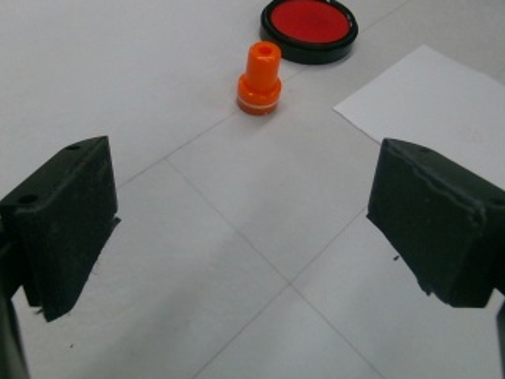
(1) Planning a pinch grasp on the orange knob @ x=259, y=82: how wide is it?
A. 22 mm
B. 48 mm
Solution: A. 22 mm
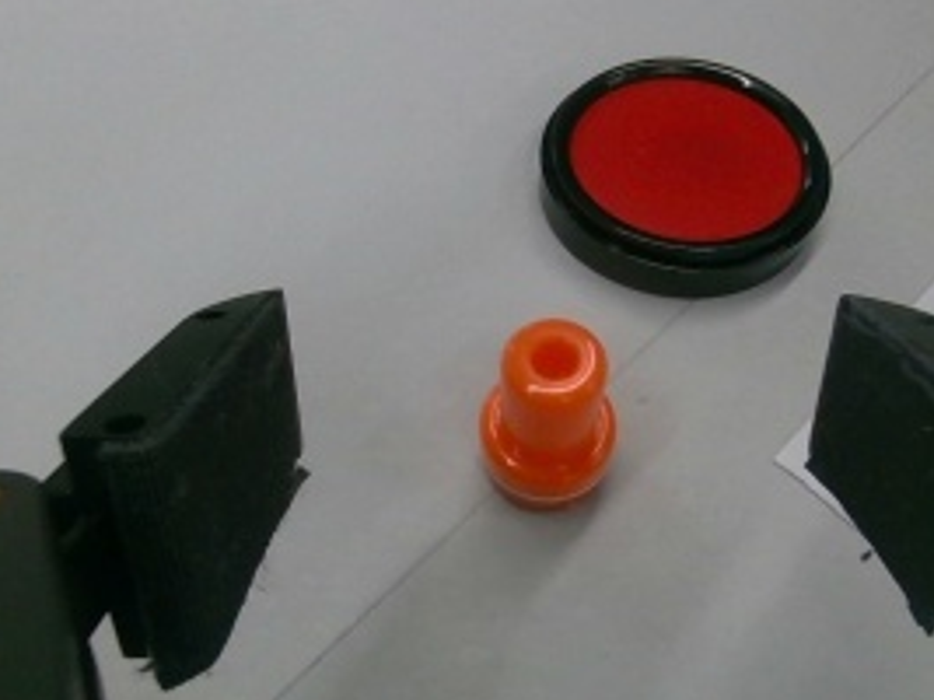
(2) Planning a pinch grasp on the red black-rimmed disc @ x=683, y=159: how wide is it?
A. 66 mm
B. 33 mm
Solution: A. 66 mm
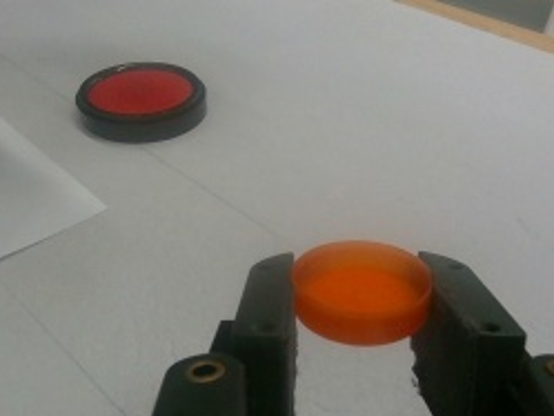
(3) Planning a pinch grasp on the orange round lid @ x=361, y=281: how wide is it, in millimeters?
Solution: 22 mm.
